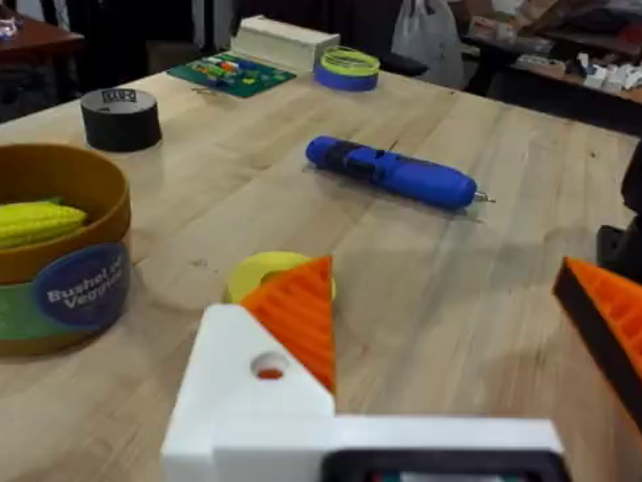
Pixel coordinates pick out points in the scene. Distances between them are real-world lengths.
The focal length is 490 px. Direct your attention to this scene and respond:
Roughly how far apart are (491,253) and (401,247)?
0.10 metres

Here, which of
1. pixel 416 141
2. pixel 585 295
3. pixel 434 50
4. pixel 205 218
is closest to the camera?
pixel 585 295

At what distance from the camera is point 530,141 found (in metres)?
0.77

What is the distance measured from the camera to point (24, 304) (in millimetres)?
297

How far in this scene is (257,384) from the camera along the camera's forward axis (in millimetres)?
129

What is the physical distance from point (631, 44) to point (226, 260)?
1.70 meters

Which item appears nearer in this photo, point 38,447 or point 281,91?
point 38,447

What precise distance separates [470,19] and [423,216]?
1.45m

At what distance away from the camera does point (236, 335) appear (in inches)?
5.71

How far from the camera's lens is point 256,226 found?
492mm

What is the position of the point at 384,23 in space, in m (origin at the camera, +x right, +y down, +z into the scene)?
(0.210, -0.714, 1.605)

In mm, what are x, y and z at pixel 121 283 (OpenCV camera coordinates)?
(-144, 30, 353)

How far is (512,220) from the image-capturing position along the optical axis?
560 millimetres

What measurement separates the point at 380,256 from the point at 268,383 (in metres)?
0.35

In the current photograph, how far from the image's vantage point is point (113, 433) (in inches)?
11.70

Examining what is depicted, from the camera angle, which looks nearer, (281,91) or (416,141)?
(416,141)

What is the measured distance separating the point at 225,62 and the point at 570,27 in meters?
1.32

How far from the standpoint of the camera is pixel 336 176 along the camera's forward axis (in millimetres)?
600

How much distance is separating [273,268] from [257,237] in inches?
2.74

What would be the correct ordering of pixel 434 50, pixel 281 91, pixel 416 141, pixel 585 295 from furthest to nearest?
pixel 434 50, pixel 281 91, pixel 416 141, pixel 585 295

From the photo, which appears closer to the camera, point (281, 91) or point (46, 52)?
point (281, 91)

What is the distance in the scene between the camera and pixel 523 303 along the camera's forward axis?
1.443ft

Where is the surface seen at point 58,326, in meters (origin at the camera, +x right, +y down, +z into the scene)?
(-0.171, 0.055, 0.321)
